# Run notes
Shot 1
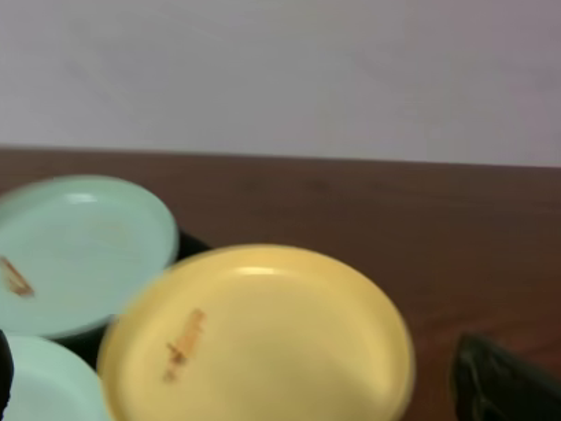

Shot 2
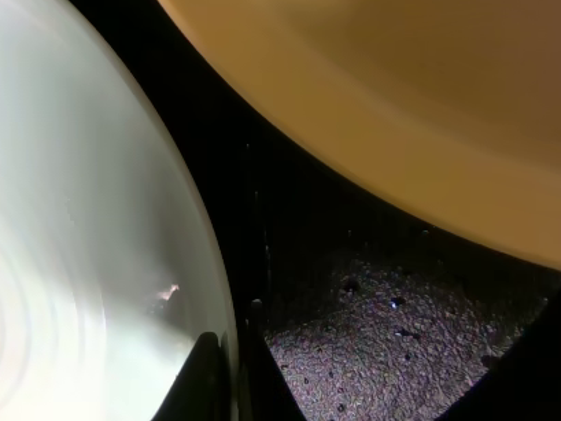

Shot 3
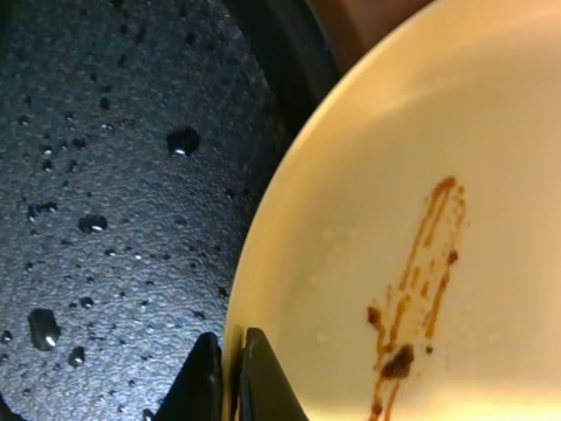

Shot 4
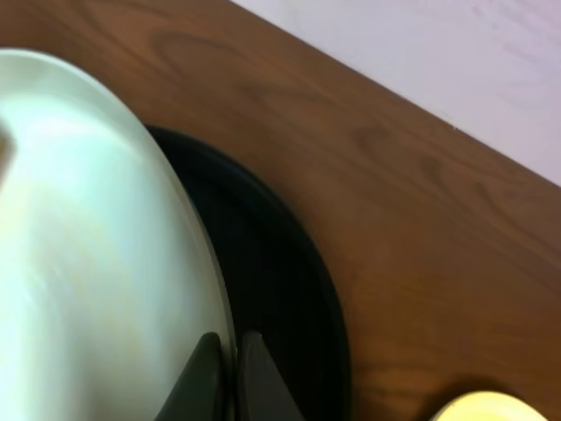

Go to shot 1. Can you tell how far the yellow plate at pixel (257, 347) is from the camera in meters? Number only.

0.297

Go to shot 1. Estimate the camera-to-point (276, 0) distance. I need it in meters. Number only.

0.517

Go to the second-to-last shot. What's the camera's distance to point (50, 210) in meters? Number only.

0.127

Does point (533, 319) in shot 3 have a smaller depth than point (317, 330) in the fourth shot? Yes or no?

yes

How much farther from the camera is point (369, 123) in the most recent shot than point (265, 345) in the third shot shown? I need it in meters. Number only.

0.434

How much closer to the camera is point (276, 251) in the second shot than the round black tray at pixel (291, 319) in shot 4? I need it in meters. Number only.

0.280

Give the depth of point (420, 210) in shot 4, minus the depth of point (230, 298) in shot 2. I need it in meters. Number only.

0.407

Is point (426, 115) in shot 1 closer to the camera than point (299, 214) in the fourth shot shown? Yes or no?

no

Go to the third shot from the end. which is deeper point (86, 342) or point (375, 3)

point (86, 342)

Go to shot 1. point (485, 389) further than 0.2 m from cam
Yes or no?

no

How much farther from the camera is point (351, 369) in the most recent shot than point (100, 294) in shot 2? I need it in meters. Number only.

0.275

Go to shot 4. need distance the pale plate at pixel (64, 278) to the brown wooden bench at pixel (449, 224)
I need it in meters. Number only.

0.456

